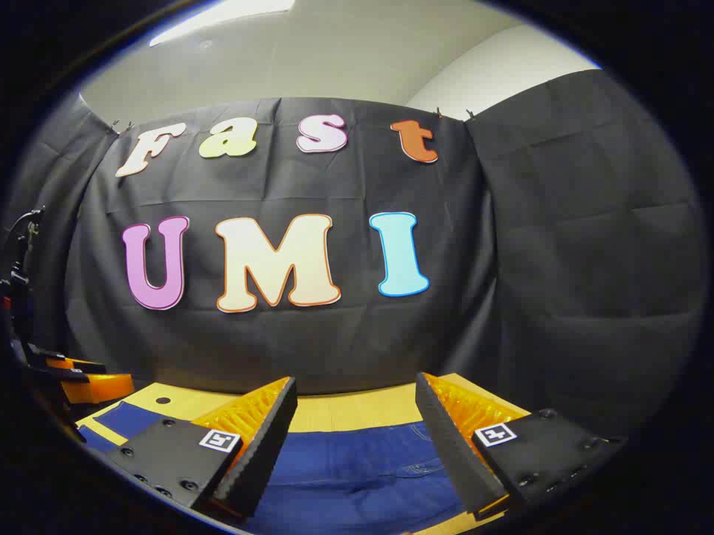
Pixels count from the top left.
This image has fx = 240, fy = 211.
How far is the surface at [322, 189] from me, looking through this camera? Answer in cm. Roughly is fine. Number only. 77
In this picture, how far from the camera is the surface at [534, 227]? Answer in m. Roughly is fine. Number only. 0.69
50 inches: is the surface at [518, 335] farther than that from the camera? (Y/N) N
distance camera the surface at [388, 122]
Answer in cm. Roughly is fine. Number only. 92
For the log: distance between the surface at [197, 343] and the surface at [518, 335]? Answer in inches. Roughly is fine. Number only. 46
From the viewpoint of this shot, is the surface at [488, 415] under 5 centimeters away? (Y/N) N
